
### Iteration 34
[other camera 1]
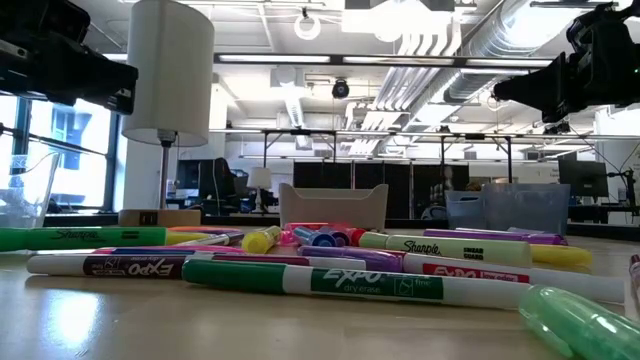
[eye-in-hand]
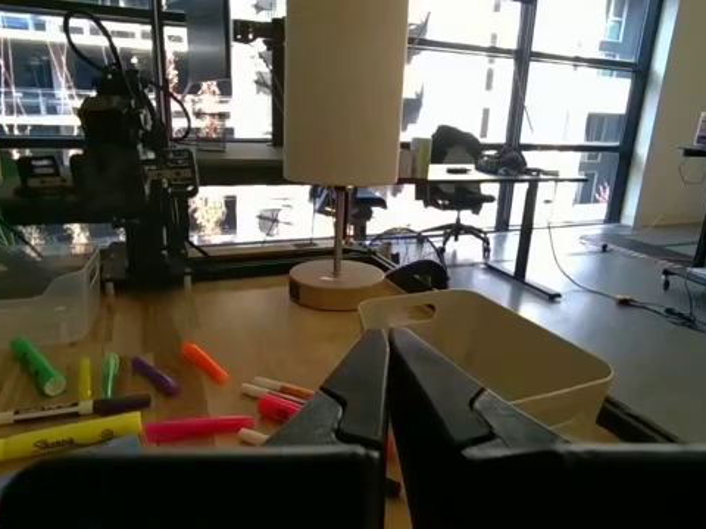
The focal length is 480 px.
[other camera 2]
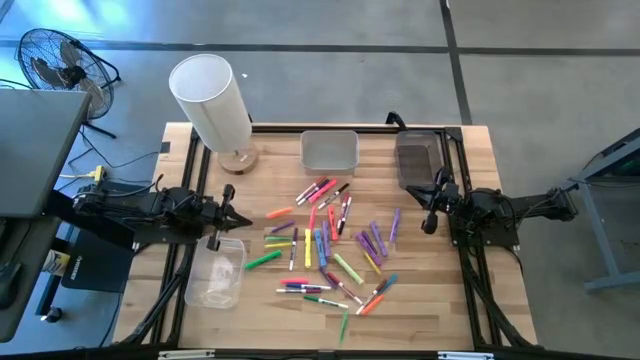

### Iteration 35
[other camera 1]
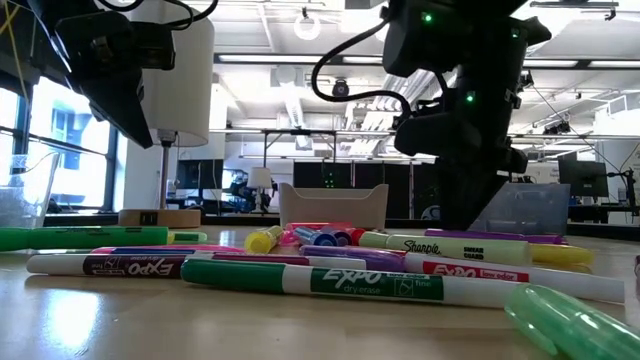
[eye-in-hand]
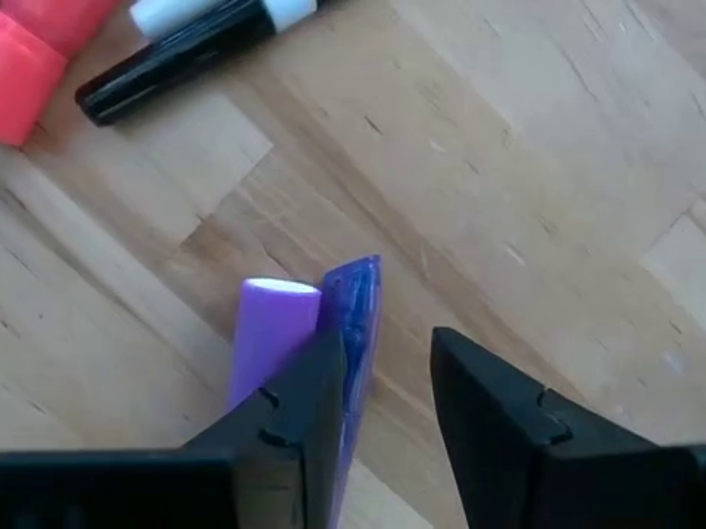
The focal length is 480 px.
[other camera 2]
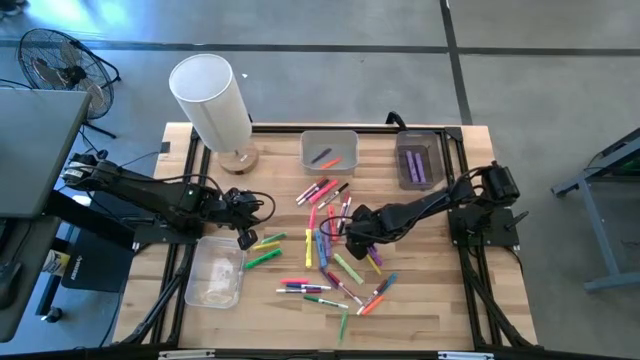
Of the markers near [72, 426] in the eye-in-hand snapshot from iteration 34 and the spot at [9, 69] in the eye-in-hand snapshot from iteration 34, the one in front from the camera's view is the markers near [72, 426] in the eye-in-hand snapshot from iteration 34.
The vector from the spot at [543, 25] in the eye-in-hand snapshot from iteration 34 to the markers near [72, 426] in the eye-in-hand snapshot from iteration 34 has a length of 4.37 meters.
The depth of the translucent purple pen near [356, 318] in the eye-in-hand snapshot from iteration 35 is 0.11 meters.
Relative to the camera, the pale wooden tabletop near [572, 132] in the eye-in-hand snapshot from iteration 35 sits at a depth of 0.12 meters.
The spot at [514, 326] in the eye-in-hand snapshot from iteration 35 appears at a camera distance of 0.12 meters.
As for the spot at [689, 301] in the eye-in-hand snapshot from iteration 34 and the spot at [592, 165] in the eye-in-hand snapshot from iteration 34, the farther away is the spot at [592, 165] in the eye-in-hand snapshot from iteration 34.
